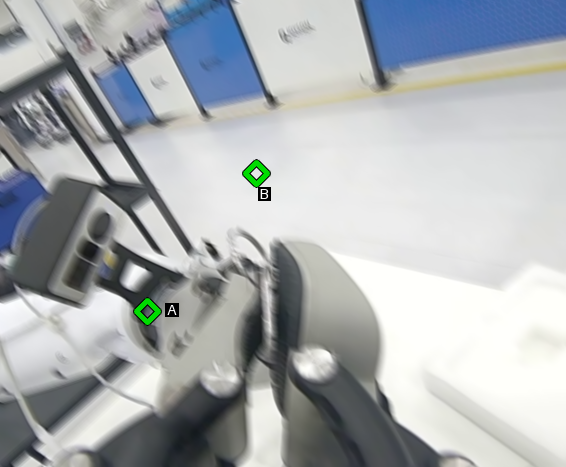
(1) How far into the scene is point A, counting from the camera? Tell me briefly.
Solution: I'd estimate 1.0 feet.
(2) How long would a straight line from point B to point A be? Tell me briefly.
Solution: They're about 9.4 feet apart.
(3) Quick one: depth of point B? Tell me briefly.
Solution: I'd estimate 10.2 feet.
